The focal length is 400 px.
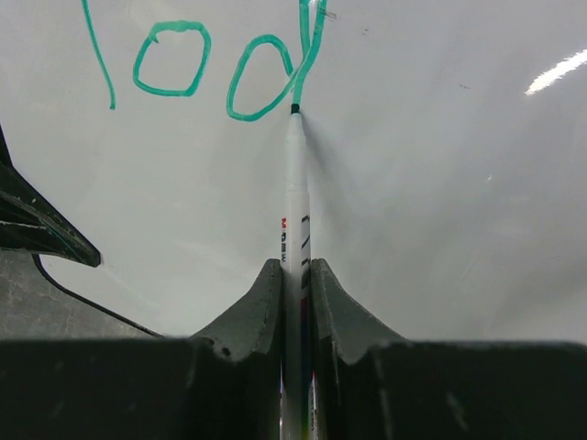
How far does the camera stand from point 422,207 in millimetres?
153

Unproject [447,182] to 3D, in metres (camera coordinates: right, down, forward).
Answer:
(0.056, -0.014, 0.144)

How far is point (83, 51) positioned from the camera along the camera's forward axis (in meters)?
0.16

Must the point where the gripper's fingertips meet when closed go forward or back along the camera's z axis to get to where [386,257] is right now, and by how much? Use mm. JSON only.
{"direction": "forward", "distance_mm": 26}

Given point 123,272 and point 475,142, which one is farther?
point 123,272

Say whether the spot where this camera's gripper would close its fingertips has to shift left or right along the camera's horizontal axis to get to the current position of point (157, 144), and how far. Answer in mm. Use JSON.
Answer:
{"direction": "left", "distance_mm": 64}

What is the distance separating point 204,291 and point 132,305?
0.08 metres

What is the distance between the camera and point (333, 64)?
5.17 inches

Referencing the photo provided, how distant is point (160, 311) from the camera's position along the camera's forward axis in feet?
0.91

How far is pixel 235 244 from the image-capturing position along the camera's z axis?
205mm

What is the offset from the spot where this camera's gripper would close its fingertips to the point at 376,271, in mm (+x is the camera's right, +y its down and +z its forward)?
(36, 6, 34)

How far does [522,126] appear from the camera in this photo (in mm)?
123

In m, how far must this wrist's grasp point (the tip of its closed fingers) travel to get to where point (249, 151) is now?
0.05

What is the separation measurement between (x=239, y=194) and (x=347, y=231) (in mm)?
52

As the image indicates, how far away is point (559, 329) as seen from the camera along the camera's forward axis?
169 mm

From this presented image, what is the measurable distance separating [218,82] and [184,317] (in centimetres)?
17.6

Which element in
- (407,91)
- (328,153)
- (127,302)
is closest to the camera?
(407,91)

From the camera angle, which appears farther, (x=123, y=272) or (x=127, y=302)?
(x=127, y=302)

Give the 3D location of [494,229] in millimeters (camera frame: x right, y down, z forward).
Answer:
(77, 4, 149)

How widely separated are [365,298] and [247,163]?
8.9 cm

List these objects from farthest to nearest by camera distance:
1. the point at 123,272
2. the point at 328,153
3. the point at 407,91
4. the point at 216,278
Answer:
the point at 123,272, the point at 216,278, the point at 328,153, the point at 407,91

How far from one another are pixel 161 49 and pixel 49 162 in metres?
0.11

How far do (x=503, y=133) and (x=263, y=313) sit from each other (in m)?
0.10

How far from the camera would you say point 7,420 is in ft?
0.10

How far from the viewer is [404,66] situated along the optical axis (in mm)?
124

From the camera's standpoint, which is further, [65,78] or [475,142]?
[65,78]

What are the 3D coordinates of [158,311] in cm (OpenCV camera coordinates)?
(-9.4, 6.4, 27.8)
